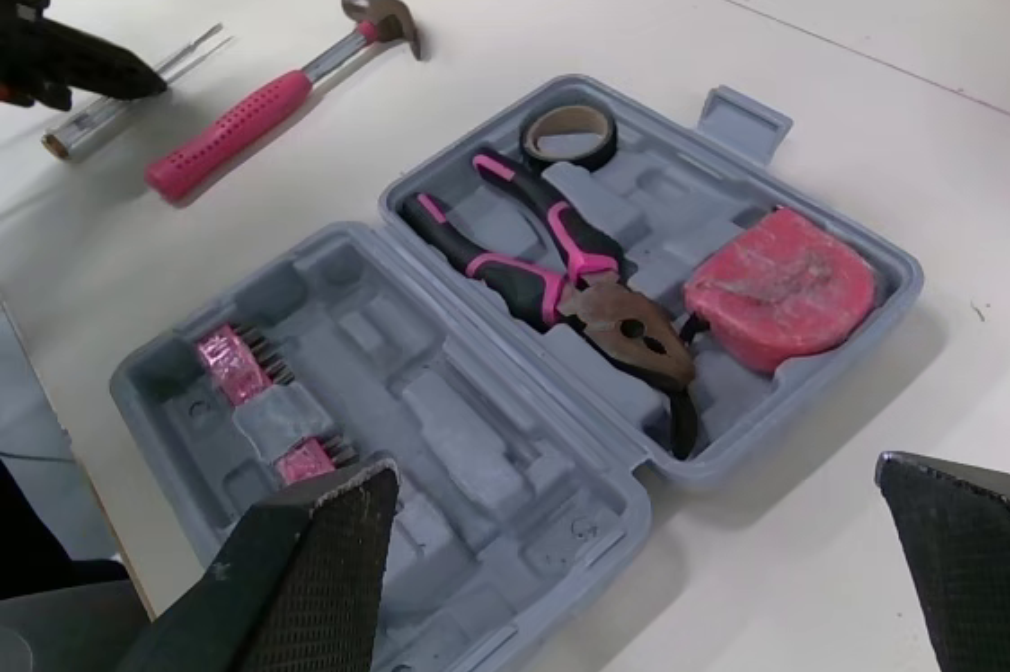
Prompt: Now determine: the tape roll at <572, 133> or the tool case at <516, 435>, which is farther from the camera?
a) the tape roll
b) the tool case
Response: a

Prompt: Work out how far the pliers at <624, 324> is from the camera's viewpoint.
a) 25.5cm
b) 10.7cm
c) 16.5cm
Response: a

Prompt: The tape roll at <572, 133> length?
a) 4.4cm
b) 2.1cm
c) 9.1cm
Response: a

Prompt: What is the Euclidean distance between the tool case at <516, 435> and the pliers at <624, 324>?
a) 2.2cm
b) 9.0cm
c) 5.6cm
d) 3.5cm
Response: c

